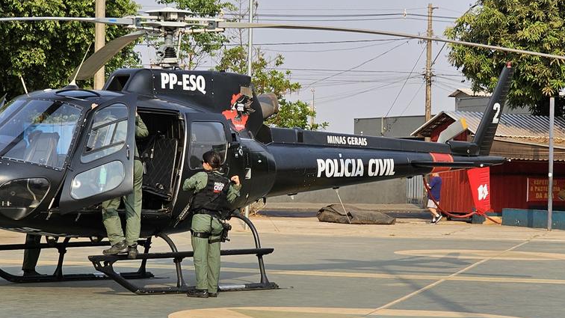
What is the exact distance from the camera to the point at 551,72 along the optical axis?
3522cm

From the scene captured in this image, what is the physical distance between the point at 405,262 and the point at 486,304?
6462 millimetres

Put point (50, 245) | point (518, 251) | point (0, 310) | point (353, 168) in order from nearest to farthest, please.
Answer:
1. point (0, 310)
2. point (50, 245)
3. point (353, 168)
4. point (518, 251)

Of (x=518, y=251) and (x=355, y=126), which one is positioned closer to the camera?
(x=518, y=251)

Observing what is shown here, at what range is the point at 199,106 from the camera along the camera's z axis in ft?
47.1

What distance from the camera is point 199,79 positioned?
47.6 feet

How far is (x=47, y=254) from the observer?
19844 mm

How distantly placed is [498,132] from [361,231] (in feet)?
36.1

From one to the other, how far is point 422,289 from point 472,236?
47.5 feet

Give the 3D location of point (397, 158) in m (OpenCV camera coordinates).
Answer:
(2.05, -0.01, 17.22)

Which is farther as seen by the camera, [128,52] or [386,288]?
[128,52]

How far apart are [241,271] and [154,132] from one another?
3.52 metres

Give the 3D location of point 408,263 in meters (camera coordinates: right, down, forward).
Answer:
(2.47, 2.04, 18.94)

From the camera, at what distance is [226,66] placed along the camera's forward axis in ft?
151

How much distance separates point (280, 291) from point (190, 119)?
8.99ft

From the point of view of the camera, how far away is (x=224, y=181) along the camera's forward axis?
43.0ft

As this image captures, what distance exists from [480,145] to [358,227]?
12819mm

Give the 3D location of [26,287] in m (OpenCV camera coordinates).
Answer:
(-3.57, 1.80, 13.71)

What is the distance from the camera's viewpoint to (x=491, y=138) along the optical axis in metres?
19.7

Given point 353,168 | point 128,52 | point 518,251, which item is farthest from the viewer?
point 128,52

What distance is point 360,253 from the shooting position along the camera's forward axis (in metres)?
21.2

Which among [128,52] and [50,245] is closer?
[50,245]

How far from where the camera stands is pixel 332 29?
13009 mm
